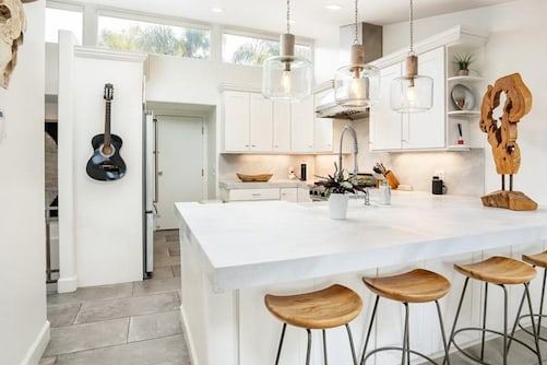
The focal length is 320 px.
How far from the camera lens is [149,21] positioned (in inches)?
176

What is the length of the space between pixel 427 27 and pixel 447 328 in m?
2.94

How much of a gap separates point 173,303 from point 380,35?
12.4 ft

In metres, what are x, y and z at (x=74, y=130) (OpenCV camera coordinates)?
(-2.03, -0.54, 3.33)

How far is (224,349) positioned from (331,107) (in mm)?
3205

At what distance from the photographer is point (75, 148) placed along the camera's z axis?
11.0ft

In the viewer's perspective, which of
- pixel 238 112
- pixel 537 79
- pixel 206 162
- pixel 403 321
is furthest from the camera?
pixel 206 162

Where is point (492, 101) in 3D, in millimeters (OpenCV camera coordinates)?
(1713, -637, 2470)

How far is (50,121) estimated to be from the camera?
3.67m

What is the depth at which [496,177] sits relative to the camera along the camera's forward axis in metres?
2.85

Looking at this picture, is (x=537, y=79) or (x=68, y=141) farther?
(x=68, y=141)

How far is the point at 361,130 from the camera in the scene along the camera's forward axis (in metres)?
4.42

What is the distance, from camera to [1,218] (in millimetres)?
1598

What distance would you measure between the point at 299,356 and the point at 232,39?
452 cm

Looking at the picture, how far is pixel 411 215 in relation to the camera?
2060 mm

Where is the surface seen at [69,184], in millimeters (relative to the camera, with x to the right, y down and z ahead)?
(-2029, 9, 3265)

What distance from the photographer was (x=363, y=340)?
1.88m

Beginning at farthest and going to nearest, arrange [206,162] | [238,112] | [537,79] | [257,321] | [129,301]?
[206,162] → [238,112] → [129,301] → [537,79] → [257,321]

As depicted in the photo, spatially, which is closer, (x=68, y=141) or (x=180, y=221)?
(x=180, y=221)

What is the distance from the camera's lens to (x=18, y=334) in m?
1.83

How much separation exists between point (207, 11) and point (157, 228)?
3.74m

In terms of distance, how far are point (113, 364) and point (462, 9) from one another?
414cm

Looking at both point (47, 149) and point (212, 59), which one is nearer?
point (47, 149)
